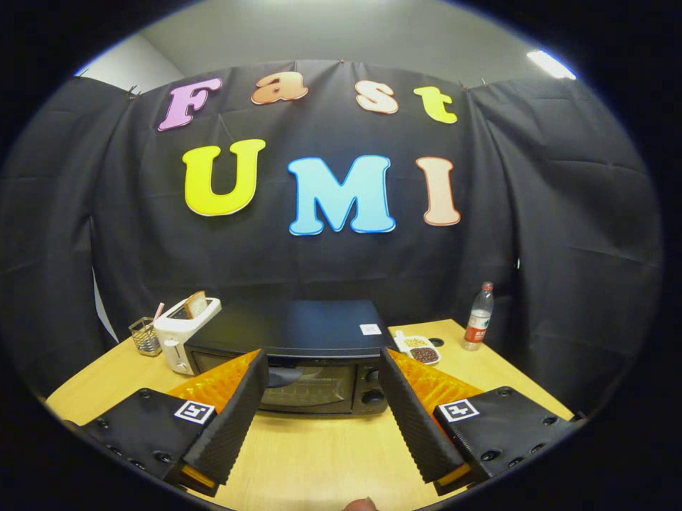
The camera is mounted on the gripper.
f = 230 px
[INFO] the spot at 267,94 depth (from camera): 69.2 cm
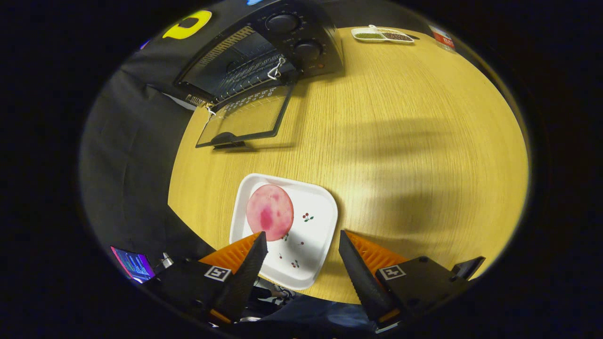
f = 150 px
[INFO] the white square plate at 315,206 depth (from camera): 16.8 cm
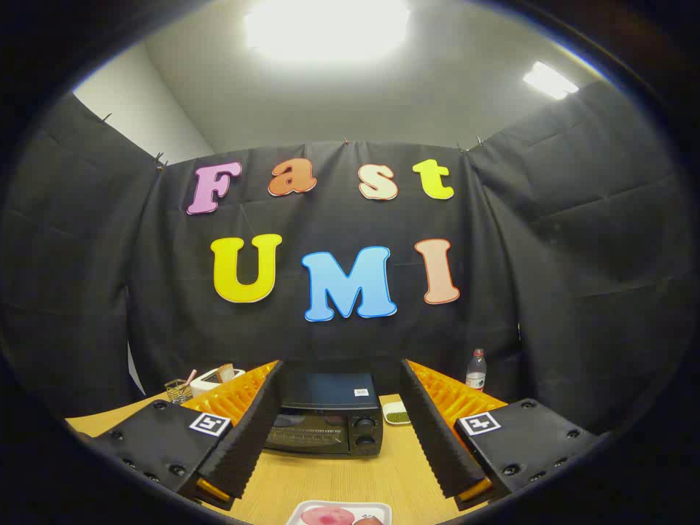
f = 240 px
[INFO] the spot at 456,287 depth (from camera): 89.3 cm
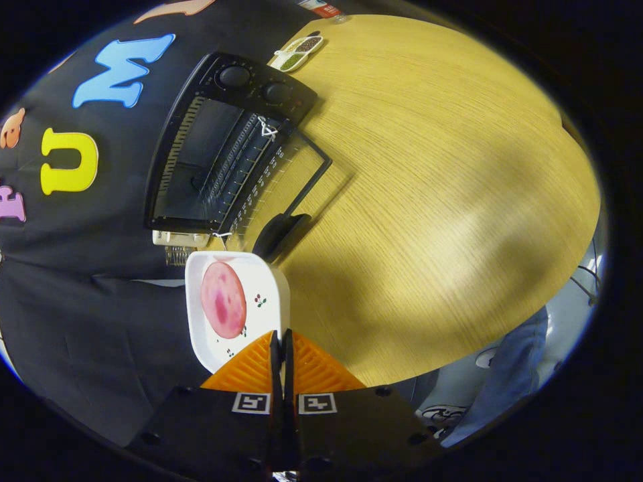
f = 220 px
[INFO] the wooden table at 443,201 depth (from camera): 17.3 cm
